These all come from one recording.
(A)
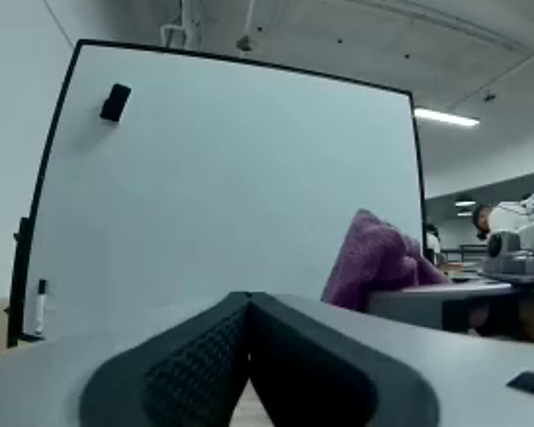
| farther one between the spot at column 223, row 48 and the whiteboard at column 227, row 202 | spot at column 223, row 48 |
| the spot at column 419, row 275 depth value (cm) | 20.3 |
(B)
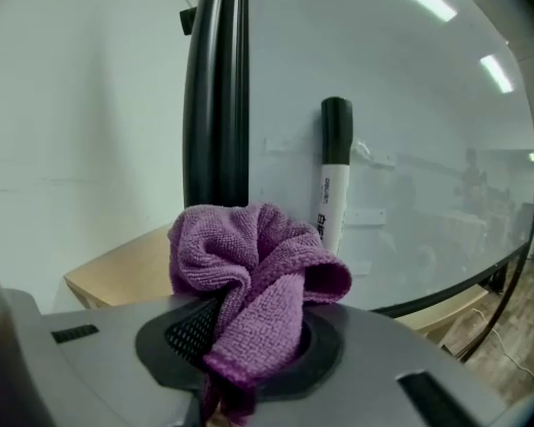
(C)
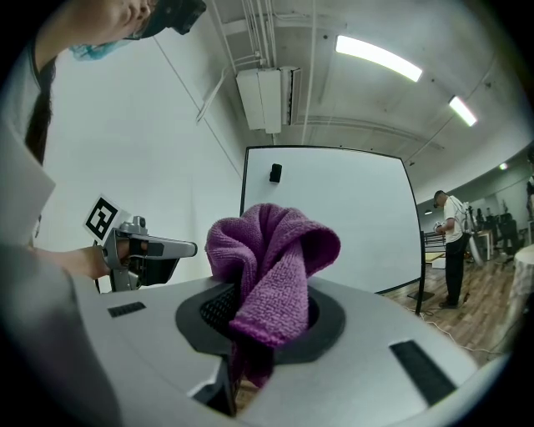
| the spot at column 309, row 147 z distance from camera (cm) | 72.6 |
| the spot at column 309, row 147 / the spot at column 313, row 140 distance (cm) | 259.6 |
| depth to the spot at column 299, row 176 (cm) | 68.1 |
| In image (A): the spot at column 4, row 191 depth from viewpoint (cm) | 103.8 |
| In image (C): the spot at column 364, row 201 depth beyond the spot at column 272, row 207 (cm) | 51.3 |
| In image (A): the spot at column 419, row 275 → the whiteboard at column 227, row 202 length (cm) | 65.4 |
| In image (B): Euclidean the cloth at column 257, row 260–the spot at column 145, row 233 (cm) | 63.2 |
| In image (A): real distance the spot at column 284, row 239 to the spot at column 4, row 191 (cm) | 122.4 |
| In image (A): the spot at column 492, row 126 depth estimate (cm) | 395.6 |
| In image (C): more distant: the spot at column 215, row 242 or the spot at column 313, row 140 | spot at column 313, row 140 |
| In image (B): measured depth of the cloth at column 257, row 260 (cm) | 8.7 |
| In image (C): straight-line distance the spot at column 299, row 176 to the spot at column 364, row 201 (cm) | 40.8 |
